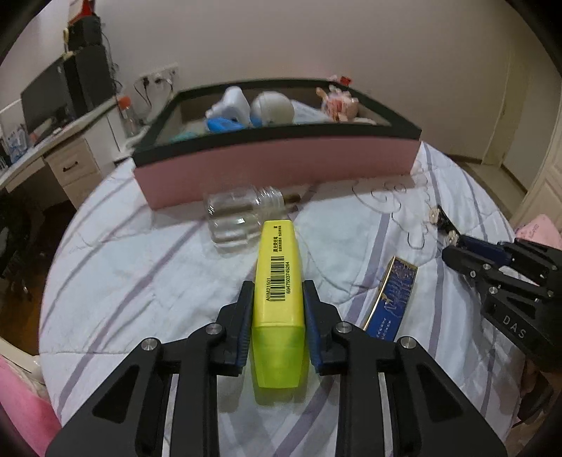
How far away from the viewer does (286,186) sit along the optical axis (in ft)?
0.62

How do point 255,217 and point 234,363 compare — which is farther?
point 255,217

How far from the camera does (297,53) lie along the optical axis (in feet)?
3.07

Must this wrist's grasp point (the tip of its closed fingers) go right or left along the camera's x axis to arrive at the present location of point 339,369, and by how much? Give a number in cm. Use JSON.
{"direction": "right", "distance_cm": 2.4}

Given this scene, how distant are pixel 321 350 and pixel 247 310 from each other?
0.04 metres

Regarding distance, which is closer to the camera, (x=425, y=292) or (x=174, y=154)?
(x=425, y=292)

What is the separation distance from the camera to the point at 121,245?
141 millimetres

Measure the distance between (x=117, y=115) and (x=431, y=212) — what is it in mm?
1344

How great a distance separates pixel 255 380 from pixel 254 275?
6.3 centimetres

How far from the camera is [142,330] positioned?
10.1cm

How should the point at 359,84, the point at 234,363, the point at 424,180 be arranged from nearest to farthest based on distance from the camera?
the point at 234,363
the point at 424,180
the point at 359,84

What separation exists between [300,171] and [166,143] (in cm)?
11.1

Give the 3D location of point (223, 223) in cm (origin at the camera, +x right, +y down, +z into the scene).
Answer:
(-3.6, -0.5, 14.9)

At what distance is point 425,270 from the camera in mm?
128

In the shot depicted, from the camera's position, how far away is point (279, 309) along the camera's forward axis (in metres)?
0.10

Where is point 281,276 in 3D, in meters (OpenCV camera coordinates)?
(0.003, 0.024, 0.113)

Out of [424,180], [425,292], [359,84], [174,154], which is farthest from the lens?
[359,84]

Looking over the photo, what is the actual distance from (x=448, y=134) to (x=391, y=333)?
2.41m

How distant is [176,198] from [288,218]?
96mm

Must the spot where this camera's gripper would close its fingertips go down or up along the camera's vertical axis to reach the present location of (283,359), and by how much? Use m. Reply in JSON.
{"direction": "down", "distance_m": 0.023}

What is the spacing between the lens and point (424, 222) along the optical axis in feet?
0.52

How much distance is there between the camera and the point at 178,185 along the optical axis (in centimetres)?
16.2

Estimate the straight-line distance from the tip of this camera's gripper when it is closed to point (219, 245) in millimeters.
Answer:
48

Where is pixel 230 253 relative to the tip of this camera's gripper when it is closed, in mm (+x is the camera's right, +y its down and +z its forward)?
(-29, -20, 10)

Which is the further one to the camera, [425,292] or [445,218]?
[445,218]

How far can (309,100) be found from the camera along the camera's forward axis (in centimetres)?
32.5

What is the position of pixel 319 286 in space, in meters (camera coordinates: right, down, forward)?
(0.026, 0.033, 0.124)
